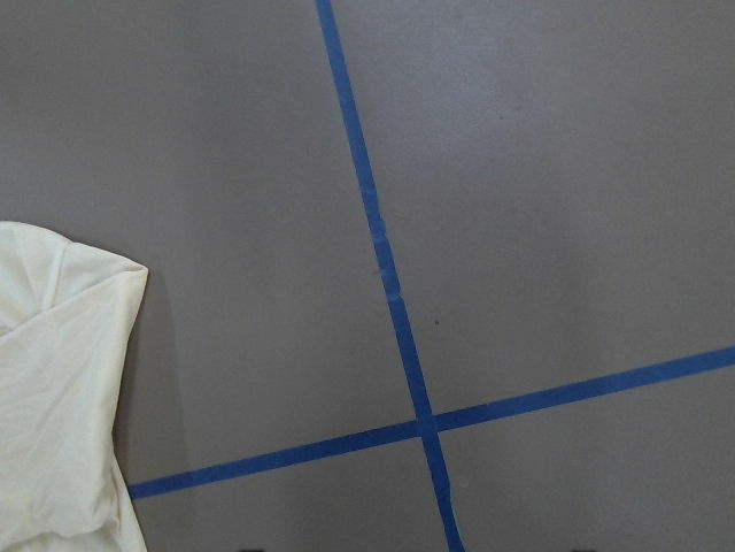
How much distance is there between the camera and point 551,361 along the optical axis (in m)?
0.303

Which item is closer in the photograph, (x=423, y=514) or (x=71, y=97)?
(x=423, y=514)

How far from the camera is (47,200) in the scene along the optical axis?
1.241 feet

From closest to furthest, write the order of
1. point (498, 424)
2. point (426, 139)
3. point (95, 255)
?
point (498, 424), point (426, 139), point (95, 255)

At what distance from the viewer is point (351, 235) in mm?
333

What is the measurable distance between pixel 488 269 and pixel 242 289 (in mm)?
155

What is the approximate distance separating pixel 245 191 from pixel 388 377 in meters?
0.153

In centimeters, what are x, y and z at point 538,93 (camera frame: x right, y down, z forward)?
(10.2, -10.9, 32.1)

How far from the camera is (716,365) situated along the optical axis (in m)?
0.288

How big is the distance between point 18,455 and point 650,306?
1.350 feet

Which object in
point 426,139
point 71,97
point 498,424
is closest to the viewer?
point 498,424

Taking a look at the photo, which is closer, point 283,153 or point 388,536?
point 388,536

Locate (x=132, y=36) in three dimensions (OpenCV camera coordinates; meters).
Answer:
(-0.169, -0.170, 0.379)

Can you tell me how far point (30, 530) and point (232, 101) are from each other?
31.1 cm

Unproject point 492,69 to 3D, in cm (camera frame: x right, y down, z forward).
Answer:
(7.6, -12.6, 32.8)

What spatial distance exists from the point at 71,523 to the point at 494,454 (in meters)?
0.254

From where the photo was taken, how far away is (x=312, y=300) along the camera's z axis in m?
0.333

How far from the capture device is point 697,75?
305 millimetres

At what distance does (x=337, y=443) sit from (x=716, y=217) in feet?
0.829

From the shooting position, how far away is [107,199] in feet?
1.211

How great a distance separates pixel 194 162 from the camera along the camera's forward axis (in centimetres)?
35.9

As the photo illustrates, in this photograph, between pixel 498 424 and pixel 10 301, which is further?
pixel 10 301

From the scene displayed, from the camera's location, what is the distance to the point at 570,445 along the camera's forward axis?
297 mm
